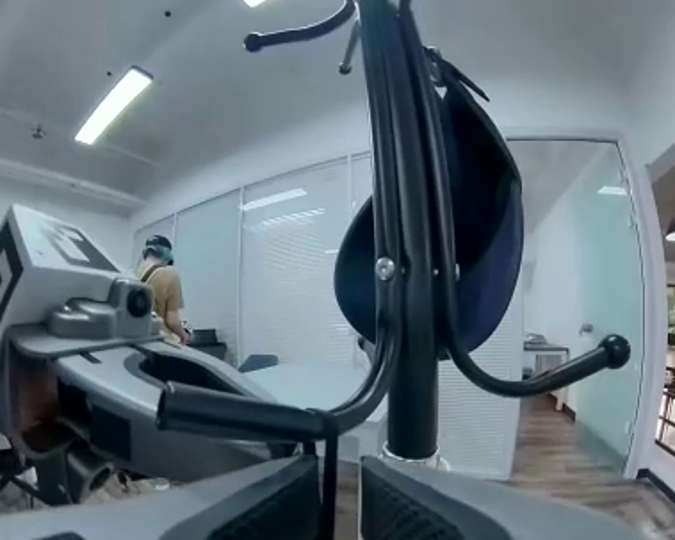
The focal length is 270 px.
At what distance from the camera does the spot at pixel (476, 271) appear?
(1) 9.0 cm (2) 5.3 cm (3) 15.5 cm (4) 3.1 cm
3

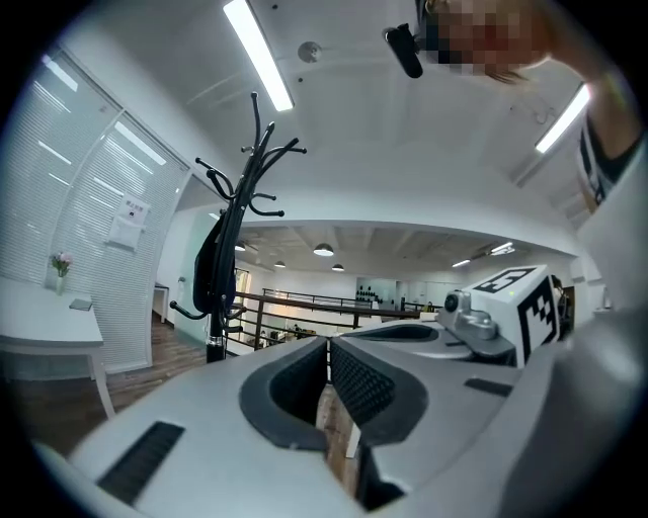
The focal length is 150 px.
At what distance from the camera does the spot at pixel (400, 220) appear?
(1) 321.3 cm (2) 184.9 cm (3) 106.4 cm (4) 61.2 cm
2

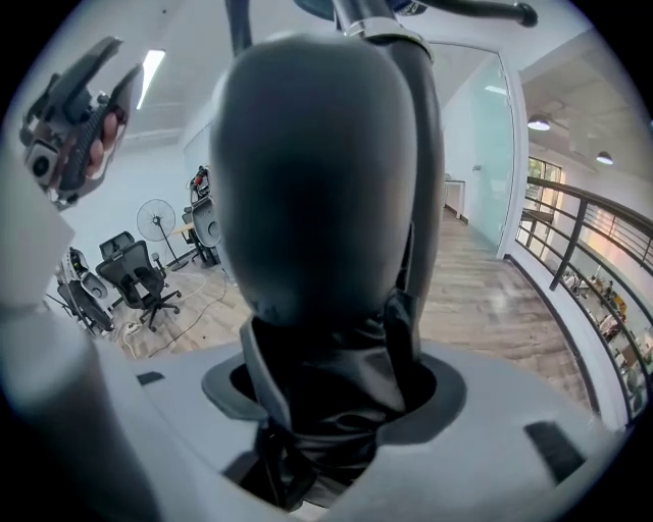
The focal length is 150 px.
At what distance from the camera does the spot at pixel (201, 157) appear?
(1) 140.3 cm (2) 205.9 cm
2

